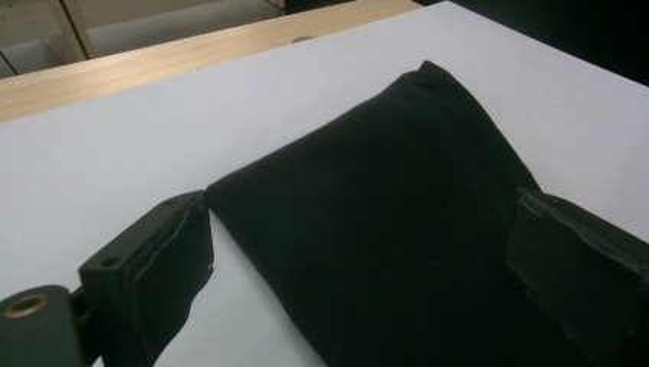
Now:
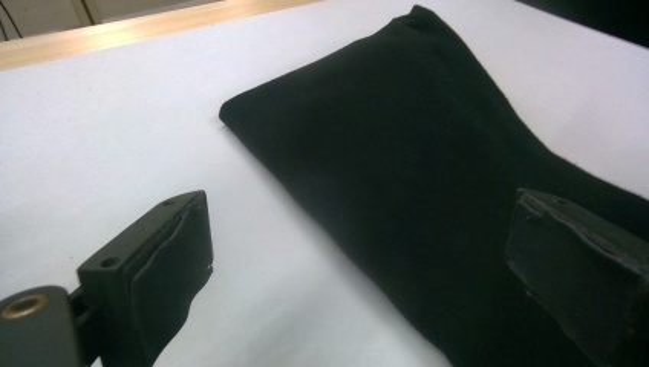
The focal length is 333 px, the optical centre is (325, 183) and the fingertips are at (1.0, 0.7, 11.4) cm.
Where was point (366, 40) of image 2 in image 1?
[374, 102]
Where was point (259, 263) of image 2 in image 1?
out of view
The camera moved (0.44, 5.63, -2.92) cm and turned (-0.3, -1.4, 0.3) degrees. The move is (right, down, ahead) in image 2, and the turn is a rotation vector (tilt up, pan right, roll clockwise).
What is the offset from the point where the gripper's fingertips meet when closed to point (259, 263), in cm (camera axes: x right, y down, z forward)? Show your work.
Match in image 1: out of view, so can't triangulate
Depth ≈ 16.9 cm
Right of the camera = (x − centre x) × depth ÷ focal length = (259 − 325) × 16.9 ÷ 333 = -3.3 cm
Down from the camera = (y − centre y) × depth ÷ focal length = (263 − 183) × 16.9 ÷ 333 = 4.1 cm
From the fingertips = (right, down, depth) − fingertips = (-3.3, 4.1, 16.9) − (1.0, 0.7, 11.4) = (-4.3, 3.4, 5.5) cm
Between the fingers? no
